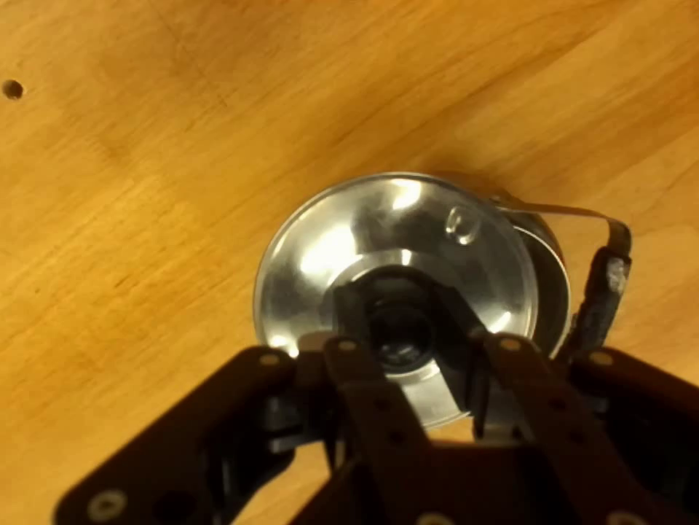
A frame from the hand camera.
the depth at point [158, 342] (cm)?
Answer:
Point [158, 342] appears at a camera distance of 31.1 cm.
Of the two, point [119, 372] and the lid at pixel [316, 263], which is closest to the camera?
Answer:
Between point [119, 372] and the lid at pixel [316, 263], the one that comes first in depth is the lid at pixel [316, 263].
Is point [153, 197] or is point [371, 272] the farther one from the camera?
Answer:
Of point [153, 197] and point [371, 272], the one sitting further away is point [153, 197].
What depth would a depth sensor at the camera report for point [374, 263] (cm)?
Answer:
In camera coordinates, point [374, 263] has a depth of 17.8 cm.
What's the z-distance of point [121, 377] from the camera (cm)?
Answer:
The depth of point [121, 377] is 31.7 cm.
